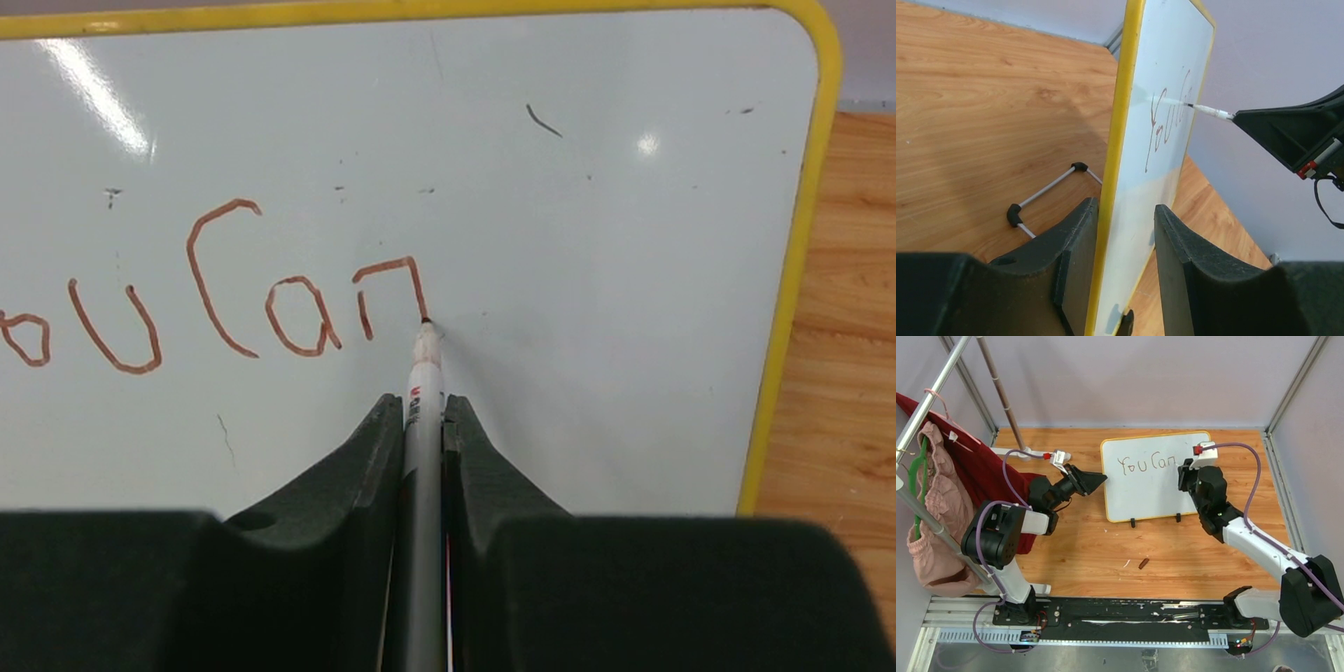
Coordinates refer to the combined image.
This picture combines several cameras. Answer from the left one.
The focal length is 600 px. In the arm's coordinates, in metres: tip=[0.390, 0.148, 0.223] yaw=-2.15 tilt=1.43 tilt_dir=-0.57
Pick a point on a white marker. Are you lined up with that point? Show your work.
White marker: at (424, 367)
Going straight down, the gripper lands at: (476, 572)
Error right in the image ~ -0.002 m
Error up in the image ~ 0.016 m
Image right, in the arm's axes = (cos(yaw), sin(yaw)) = (cos(-2.15), sin(-2.15)) = (-0.547, -0.837)
Image up, in the arm's axes = (-sin(yaw), cos(yaw)) = (0.837, -0.547)
Move = error right * image right + error up * image up = -0.002 * (-0.547, -0.837) + 0.016 * (0.837, -0.547) = (0.014, -0.007) m
New position = tip + move = (0.390, 0.148) + (0.014, -0.007) = (0.404, 0.141) m
Length of the move = sqrt(0.014**2 + (-0.007)**2) = 0.016 m
Lined up (within 0.02 m)? 0.016 < 0.02, so yes
